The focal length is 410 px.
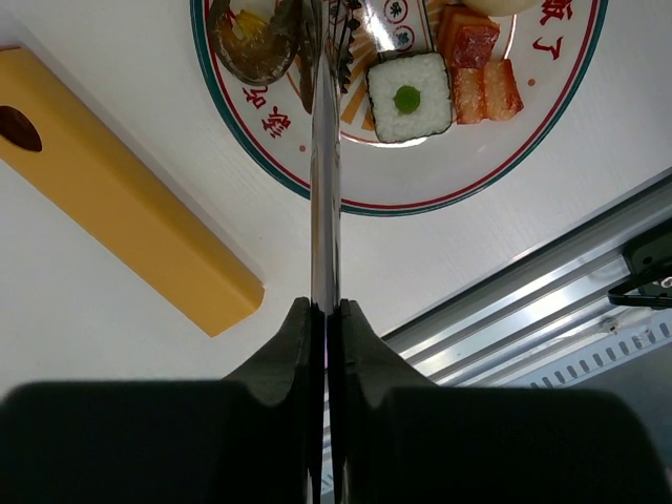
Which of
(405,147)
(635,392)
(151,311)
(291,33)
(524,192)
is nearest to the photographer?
(635,392)

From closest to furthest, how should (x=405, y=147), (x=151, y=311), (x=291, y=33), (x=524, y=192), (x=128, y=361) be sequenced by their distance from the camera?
(x=291, y=33) < (x=405, y=147) < (x=524, y=192) < (x=151, y=311) < (x=128, y=361)

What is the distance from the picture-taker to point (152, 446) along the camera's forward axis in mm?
31

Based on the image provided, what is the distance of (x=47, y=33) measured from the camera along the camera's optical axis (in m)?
0.218

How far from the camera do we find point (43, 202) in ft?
0.881

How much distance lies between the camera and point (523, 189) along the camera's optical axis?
10.51 inches

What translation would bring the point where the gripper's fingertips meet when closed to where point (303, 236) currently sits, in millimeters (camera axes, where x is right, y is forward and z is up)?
(-21, 135, 32)

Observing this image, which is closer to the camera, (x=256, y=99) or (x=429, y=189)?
(x=256, y=99)

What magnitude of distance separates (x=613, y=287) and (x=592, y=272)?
2.5 centimetres

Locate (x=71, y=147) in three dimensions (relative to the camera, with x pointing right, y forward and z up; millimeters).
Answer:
(-147, 224, 60)

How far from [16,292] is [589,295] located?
17.22 inches

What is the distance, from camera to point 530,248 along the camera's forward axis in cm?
30.3

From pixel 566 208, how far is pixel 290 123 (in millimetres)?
191

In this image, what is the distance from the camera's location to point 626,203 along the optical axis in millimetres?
284

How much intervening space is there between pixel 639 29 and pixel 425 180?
137 millimetres

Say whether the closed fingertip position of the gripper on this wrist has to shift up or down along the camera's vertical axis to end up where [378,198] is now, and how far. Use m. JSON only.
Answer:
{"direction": "up", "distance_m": 0.054}

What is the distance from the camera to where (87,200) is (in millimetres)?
240

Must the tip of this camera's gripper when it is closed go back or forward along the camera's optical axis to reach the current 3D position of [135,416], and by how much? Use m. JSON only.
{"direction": "back", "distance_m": 0.117}

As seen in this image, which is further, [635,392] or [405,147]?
[405,147]

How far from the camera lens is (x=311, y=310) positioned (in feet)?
0.427

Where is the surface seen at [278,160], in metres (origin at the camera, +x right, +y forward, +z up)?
(-0.034, 0.236, 0.055)

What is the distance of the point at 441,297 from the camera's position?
313 millimetres

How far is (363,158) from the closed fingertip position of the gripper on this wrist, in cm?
12.6

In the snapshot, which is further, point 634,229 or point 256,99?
point 634,229

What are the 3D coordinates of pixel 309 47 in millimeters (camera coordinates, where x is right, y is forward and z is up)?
(-15, 210, 107)

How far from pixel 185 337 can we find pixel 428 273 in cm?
20.0

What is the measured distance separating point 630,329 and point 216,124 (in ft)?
1.141
